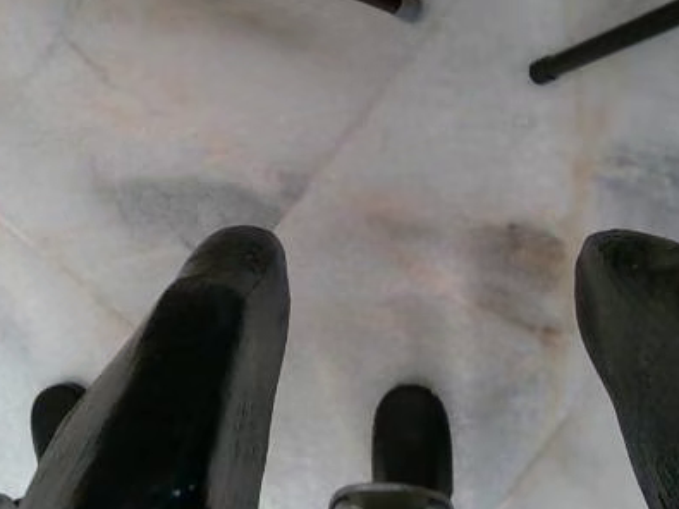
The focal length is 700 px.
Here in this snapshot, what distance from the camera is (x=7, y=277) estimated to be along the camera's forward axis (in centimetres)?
70.9

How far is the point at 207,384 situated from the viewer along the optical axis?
65mm

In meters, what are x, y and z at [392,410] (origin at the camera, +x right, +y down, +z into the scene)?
(0.048, 0.141, 0.643)

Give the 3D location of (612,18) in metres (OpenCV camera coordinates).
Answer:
(0.268, -0.231, 0.664)

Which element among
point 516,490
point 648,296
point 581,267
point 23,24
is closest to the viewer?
point 648,296

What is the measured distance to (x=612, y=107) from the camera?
0.657 metres

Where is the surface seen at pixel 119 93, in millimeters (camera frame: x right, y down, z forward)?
(-230, -168, 714)

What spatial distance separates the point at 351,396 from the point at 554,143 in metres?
0.308

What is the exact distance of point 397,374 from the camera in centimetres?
65.9

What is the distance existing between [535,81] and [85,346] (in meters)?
0.513

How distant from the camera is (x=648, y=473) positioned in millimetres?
85

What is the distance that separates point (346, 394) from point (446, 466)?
0.360ft

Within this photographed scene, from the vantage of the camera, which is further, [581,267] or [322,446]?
[322,446]

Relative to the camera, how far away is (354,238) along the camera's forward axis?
674 millimetres

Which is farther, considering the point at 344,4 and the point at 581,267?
the point at 344,4

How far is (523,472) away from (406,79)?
1.260 feet

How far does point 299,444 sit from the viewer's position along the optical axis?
665 mm

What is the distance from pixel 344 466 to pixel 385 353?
110 mm

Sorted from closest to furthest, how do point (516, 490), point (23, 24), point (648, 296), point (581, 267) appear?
1. point (648, 296)
2. point (581, 267)
3. point (516, 490)
4. point (23, 24)

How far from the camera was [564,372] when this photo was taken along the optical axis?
0.644 metres

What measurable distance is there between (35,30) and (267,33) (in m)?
0.258

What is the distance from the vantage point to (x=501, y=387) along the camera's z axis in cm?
64.8

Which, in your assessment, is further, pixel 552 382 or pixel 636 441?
pixel 552 382
